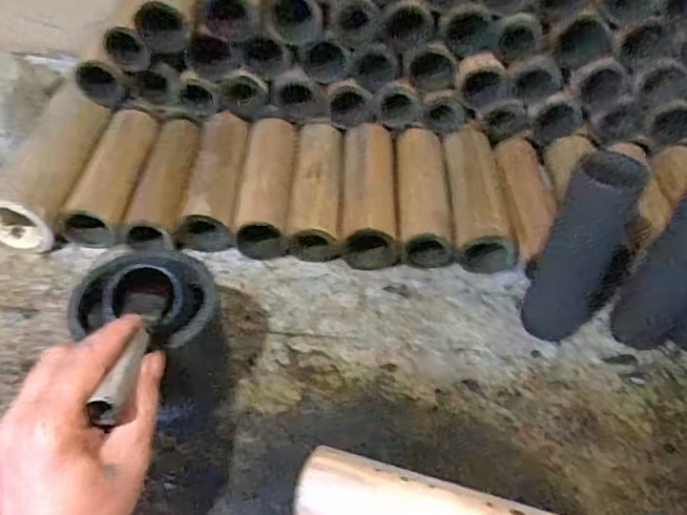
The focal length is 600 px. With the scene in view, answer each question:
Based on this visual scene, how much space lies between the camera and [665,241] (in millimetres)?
521

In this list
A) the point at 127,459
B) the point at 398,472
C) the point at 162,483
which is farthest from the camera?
the point at 162,483

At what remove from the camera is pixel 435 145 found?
2.191 ft

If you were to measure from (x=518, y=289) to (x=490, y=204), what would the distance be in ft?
0.294

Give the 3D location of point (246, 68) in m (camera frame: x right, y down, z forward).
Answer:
(-0.105, -0.205, 0.647)

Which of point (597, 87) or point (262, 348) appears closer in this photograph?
point (262, 348)

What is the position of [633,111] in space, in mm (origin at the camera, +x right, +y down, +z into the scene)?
(318, -159, 652)

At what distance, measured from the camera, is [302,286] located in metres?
0.571

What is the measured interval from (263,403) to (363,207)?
219mm

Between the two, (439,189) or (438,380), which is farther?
(439,189)

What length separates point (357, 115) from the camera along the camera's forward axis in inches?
26.63

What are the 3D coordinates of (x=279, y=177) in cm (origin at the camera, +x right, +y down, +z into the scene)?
(-6.7, -8.4, 62.5)

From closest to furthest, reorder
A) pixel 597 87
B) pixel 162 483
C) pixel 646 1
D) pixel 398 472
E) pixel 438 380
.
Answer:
pixel 398 472
pixel 162 483
pixel 438 380
pixel 646 1
pixel 597 87

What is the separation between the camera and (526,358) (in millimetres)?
528

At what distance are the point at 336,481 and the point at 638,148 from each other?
525mm

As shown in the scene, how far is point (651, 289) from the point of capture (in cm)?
54.3

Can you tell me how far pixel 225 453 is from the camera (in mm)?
450

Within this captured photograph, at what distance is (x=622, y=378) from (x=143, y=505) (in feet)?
1.314

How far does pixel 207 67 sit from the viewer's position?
0.645 meters

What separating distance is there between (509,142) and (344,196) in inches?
8.30

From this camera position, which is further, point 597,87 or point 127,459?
point 597,87

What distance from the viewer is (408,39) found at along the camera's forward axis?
0.617m

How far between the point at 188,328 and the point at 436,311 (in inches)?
9.49
